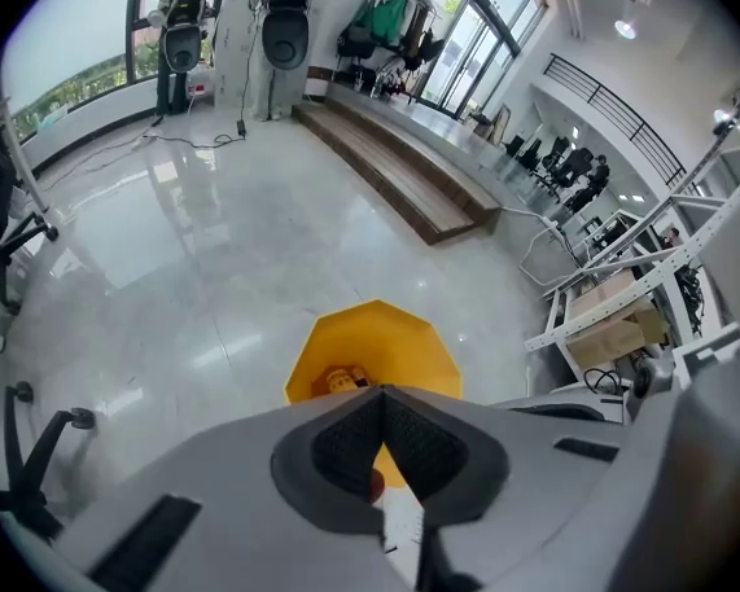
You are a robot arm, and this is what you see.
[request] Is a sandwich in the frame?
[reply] no
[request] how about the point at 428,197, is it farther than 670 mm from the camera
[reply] yes
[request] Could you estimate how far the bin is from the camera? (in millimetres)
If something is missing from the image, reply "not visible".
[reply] about 394 mm
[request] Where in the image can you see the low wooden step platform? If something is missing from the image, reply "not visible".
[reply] 401,178
